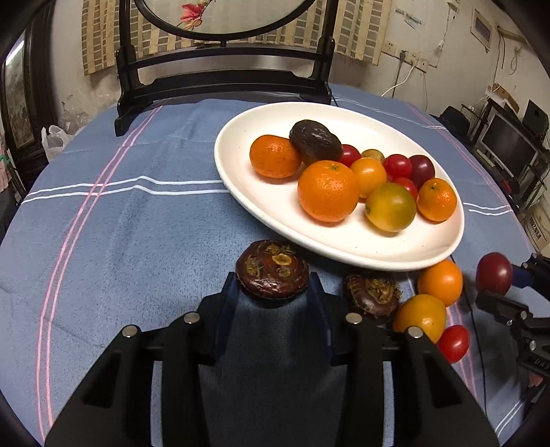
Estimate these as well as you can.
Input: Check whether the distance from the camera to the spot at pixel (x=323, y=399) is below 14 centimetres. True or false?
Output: true
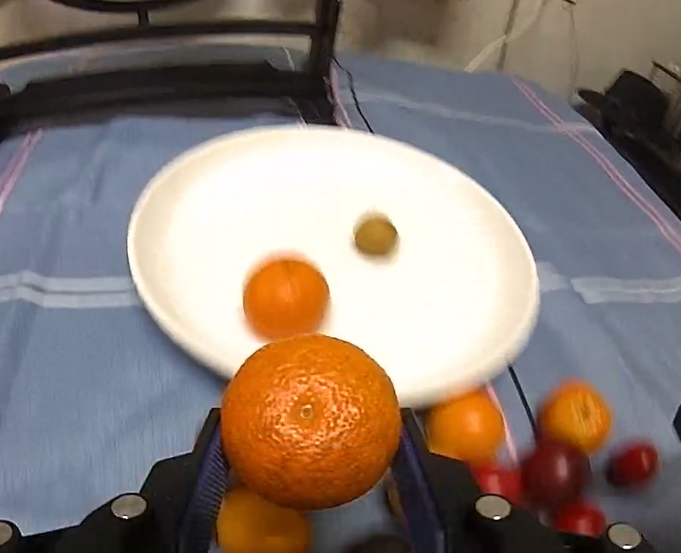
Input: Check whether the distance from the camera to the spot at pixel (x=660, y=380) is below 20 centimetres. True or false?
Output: false
